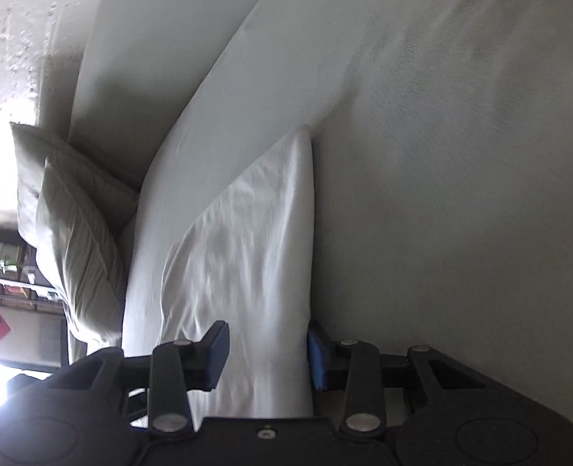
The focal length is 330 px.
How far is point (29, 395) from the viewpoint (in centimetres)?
5.0

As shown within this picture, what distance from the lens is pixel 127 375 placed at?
0.077m

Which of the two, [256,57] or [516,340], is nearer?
[516,340]

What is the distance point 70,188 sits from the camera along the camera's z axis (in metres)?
0.664

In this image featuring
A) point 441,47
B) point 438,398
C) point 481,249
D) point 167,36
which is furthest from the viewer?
point 167,36

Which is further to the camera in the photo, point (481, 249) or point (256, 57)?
point (256, 57)

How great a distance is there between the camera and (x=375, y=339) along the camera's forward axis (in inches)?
4.77

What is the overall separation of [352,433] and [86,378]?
0.219 feet

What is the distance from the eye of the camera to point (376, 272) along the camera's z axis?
13.0 centimetres

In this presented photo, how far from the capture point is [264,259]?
0.176m

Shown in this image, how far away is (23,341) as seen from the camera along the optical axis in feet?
5.705

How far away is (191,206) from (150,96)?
0.348 m

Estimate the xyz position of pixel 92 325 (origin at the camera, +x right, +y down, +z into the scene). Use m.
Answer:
(-0.483, 0.228, 0.696)

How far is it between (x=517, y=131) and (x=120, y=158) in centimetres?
83.3

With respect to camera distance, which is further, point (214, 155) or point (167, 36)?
point (167, 36)

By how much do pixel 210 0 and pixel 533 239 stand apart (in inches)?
19.48

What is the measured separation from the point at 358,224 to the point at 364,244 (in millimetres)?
11

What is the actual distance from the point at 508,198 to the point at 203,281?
0.198 meters

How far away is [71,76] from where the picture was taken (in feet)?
2.144

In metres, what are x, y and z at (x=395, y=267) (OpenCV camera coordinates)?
(0.042, 0.013, 0.123)

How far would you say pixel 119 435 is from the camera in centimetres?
4.6

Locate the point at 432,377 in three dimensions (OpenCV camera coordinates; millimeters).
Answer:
(37, 35, 70)

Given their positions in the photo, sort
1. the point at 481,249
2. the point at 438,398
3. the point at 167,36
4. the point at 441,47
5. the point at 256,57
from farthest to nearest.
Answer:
the point at 167,36, the point at 256,57, the point at 441,47, the point at 481,249, the point at 438,398
